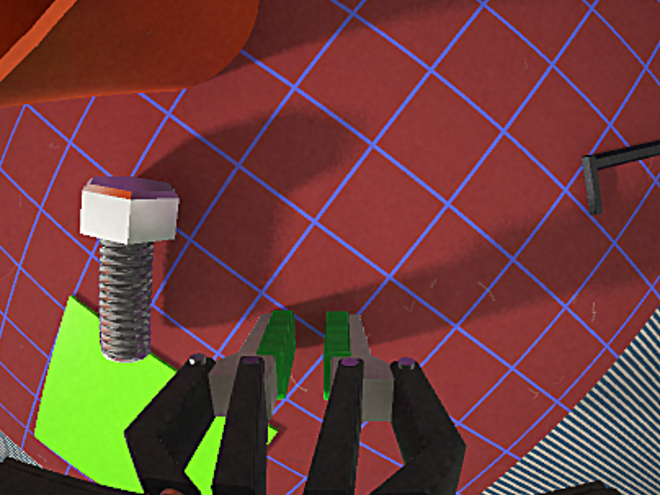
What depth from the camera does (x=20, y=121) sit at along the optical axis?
0.135 m

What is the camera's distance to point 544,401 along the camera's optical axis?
152 millimetres

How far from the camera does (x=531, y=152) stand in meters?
0.130

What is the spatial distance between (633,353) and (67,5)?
1.279 m

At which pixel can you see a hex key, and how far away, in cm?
(621, 159), 12.3 cm

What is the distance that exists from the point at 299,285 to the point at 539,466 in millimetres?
1253

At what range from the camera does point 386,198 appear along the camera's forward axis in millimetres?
136

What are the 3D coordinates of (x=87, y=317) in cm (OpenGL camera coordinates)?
(-10.2, -3.0, -15.2)

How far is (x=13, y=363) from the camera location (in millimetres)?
164

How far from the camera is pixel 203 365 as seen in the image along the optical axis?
0.105m

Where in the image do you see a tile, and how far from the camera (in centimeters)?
(105, 405), 16.2 centimeters

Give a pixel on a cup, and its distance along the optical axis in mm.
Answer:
[71, 44], 45 mm

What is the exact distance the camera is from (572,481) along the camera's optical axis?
1.026 metres

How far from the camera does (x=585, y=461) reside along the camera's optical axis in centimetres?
100.5

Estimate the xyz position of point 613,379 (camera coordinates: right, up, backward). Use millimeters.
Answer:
(794, -375, -933)

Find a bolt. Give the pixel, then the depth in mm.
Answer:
(126, 263), 123 mm
